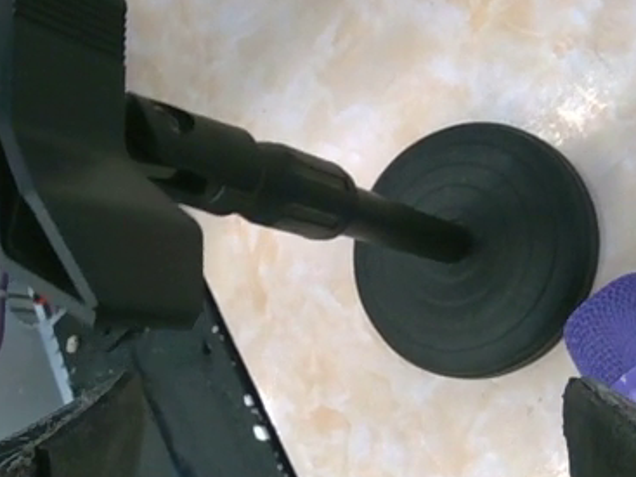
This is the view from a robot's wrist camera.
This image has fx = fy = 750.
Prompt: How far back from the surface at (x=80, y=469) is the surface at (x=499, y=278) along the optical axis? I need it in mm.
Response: 184

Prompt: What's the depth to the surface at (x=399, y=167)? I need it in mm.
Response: 336

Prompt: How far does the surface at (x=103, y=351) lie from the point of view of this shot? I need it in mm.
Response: 452

